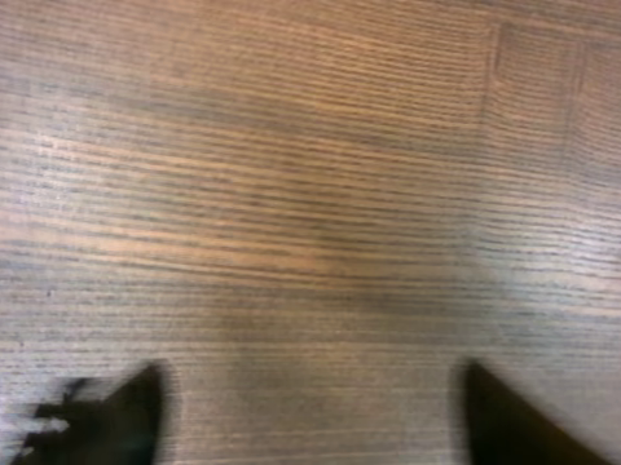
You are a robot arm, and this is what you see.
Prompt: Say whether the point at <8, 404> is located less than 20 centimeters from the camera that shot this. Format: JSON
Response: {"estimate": true}

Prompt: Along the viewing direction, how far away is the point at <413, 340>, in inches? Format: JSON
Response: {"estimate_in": 5.9}

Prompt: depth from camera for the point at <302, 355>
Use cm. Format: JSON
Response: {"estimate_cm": 14.2}

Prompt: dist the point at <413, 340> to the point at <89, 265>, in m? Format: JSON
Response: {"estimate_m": 0.110}

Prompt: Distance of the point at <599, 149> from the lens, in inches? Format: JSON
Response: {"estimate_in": 6.2}

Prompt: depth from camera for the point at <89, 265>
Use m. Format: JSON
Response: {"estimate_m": 0.128}

